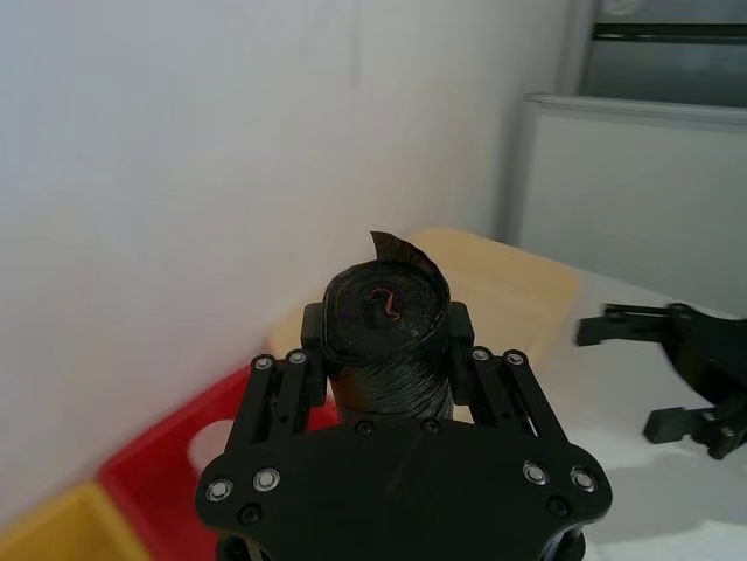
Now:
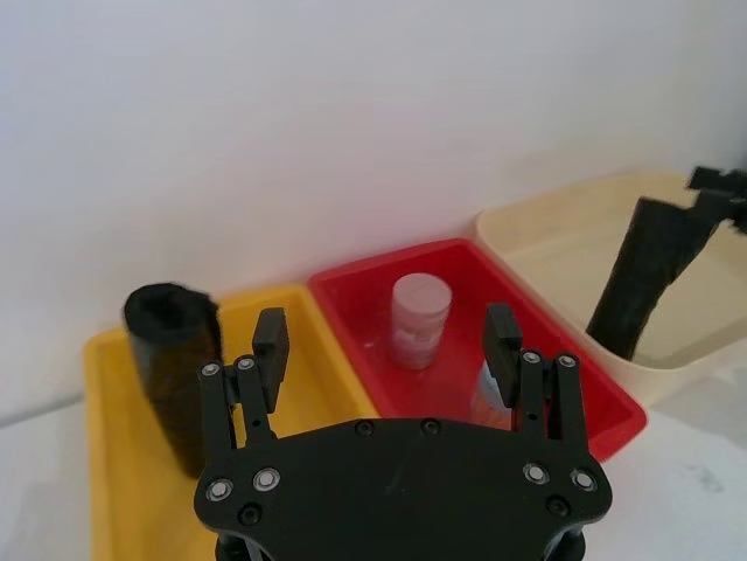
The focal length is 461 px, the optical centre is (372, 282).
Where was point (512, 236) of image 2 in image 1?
hidden
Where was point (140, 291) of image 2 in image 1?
out of view
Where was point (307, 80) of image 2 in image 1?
[0, 282]
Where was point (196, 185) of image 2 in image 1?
out of view
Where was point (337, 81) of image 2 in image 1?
[43, 270]
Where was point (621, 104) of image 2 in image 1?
[371, 189]
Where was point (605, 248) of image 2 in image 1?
hidden
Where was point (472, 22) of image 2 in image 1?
[185, 172]
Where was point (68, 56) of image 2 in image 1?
out of view
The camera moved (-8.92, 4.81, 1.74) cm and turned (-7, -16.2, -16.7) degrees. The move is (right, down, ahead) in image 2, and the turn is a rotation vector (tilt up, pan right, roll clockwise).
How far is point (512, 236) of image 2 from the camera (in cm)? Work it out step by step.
Match in image 1: hidden, so can't triangulate
Depth ≈ 58.2 cm
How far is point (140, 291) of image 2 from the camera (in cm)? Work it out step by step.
Match in image 1: out of view, so can't triangulate
Depth ≈ 26.4 cm
